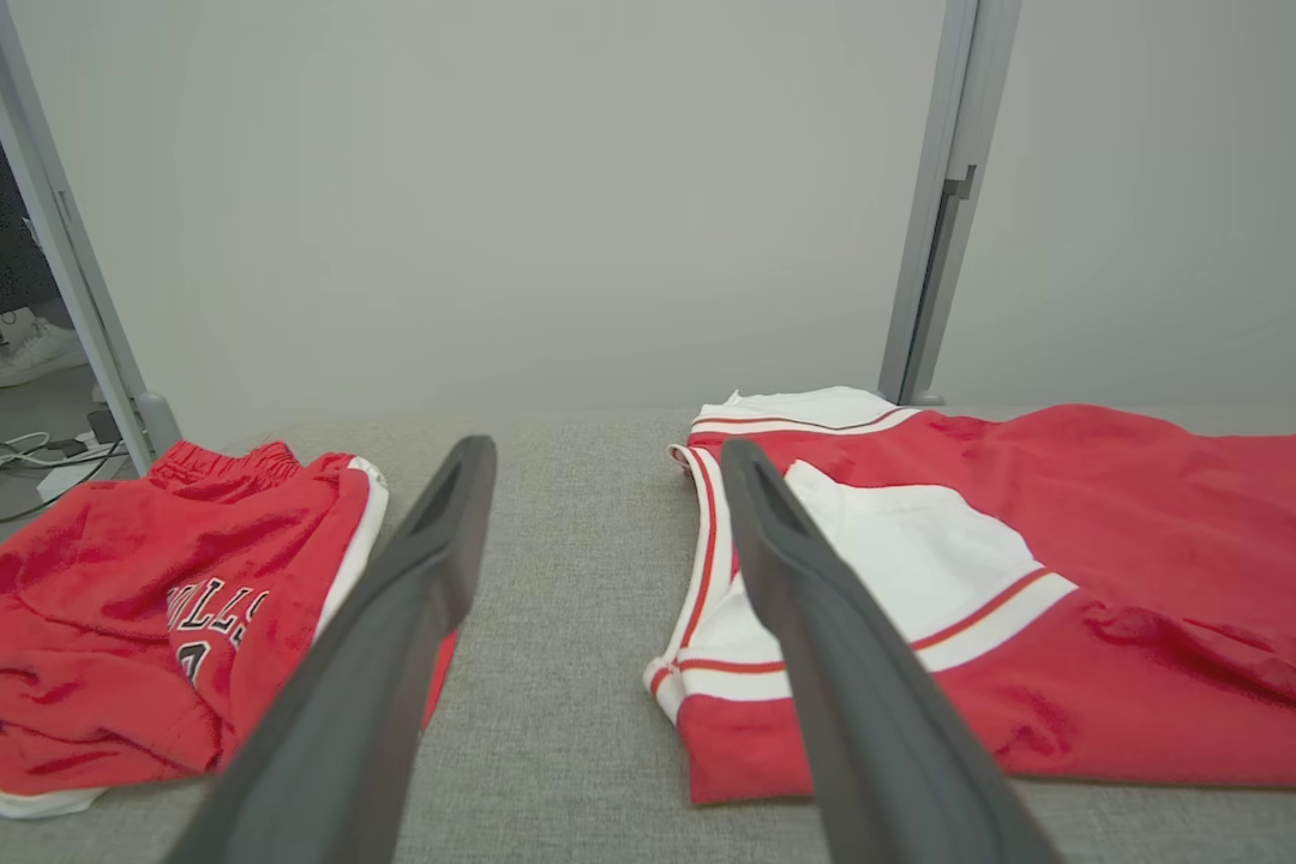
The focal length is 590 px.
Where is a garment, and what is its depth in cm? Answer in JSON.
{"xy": [149, 607], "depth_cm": 23.7}
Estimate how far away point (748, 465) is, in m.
0.096
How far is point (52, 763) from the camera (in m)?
0.188
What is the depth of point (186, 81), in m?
0.610
